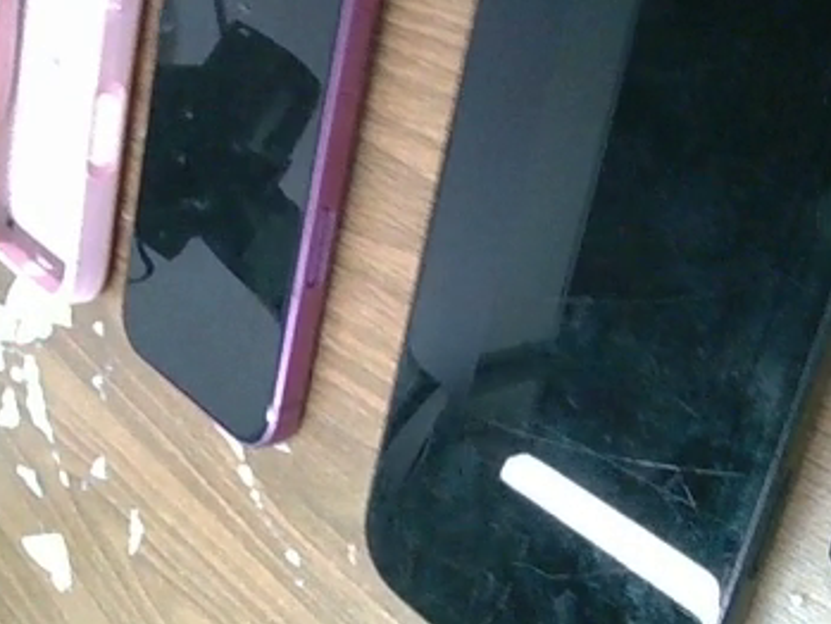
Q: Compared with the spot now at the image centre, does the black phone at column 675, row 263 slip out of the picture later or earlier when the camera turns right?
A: Later
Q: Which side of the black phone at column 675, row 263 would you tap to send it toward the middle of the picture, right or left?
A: Right
